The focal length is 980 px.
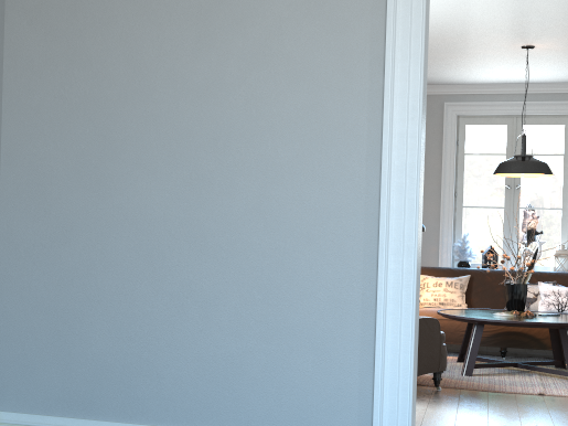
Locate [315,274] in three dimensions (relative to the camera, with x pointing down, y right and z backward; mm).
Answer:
(225, 115, -3624)

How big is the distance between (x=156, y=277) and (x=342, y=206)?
0.76 meters

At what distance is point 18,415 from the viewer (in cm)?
383

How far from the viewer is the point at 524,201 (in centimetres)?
1057

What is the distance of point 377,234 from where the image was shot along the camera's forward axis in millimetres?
3586

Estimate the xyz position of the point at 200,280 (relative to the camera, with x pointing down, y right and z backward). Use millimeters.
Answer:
(258, -319, -3707)

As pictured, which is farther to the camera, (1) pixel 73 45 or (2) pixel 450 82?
(2) pixel 450 82

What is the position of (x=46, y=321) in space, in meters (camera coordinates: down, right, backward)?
(0.43, -0.95, -3.83)

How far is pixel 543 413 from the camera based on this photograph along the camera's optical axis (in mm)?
6548

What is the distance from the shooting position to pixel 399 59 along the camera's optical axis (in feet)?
11.7

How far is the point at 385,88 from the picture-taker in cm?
355

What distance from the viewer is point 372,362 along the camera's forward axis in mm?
3575

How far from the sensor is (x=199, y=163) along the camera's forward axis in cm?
372

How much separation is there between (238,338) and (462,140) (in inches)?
293

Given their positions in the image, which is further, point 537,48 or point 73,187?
point 537,48

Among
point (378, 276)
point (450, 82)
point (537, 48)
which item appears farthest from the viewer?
point (450, 82)

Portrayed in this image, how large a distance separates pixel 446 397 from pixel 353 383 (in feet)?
11.7

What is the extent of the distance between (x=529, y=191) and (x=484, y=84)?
121cm

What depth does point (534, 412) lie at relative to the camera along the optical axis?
6574 millimetres

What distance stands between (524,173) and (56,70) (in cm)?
569

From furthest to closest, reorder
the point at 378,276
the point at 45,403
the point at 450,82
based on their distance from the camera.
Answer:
the point at 450,82 → the point at 45,403 → the point at 378,276

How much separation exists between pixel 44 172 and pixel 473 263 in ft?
24.5
